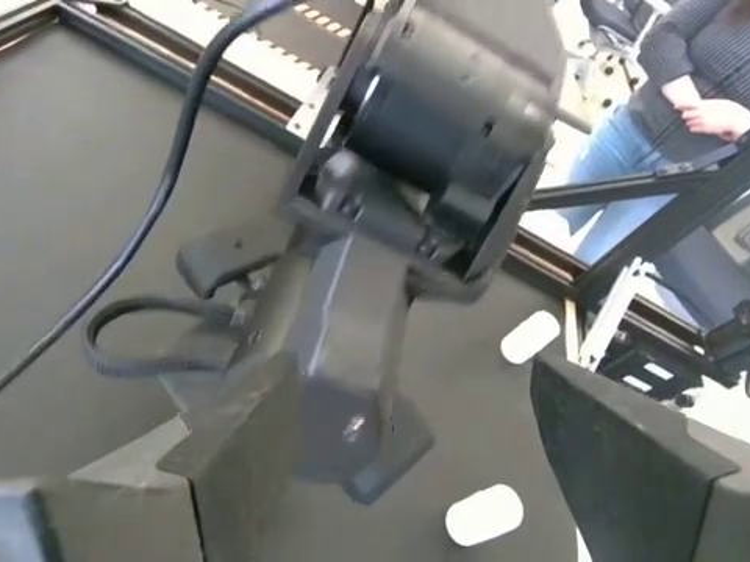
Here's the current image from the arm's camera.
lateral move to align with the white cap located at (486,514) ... Right 7.6 centimetres.
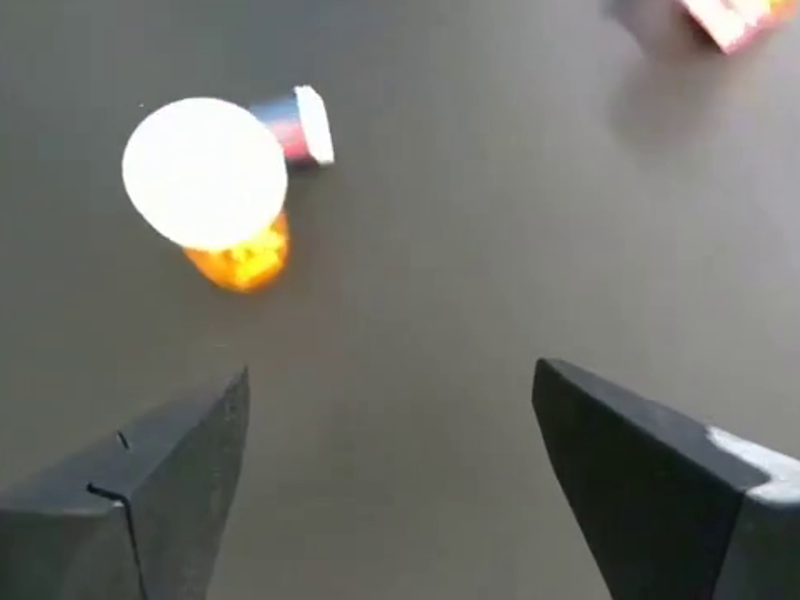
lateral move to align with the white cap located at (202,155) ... Left 5.6 centimetres.
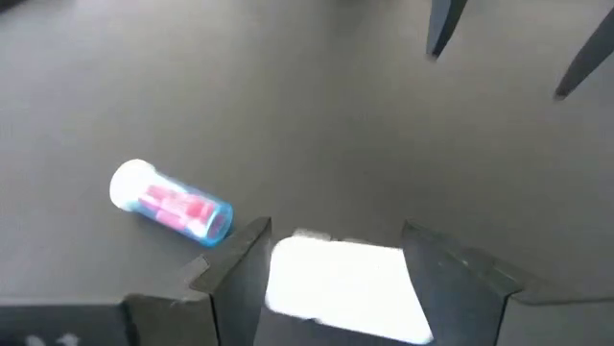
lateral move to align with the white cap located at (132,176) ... Left 10.5 centimetres.
